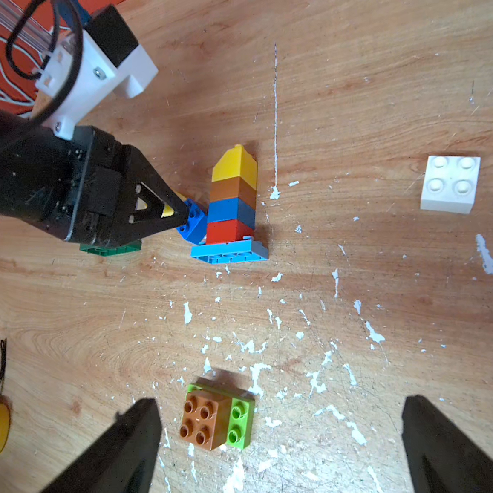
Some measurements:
Input: Out of the white square brick at pixel column 451, row 183 and the lime flat plate at pixel column 240, row 421, which is closer to where the gripper's fingertips are?
Output: lime flat plate
Input: If the fingertips moved straight toward the brown square brick at pixel column 200, row 421 and could travel 40 cm, would they fall short of it? Write 1 for yes and 0 for no.
Output: 0
